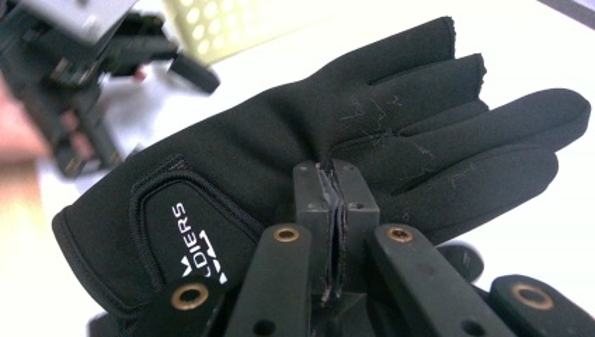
Query: Please determine whether the surface at column 559, row 252 is closer to the camera than the surface at column 496, row 61. True or false?
Result: true
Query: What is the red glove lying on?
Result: The glove is black; it's on a white surface.
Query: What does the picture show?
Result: A robot gripper pinches a black glove with white lettering over a white surface, with another blurry black gripper and a pale yellow perforated object behind it.
Query: Estimate the distance from the camera to the surface at column 79, row 190. [millimetres] Leave out the unit.
Result: 233
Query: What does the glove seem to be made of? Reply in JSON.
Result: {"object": "glove", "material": "stretchy fabric, like neoprene"}
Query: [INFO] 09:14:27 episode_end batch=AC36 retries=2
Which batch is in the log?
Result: Batch AC36
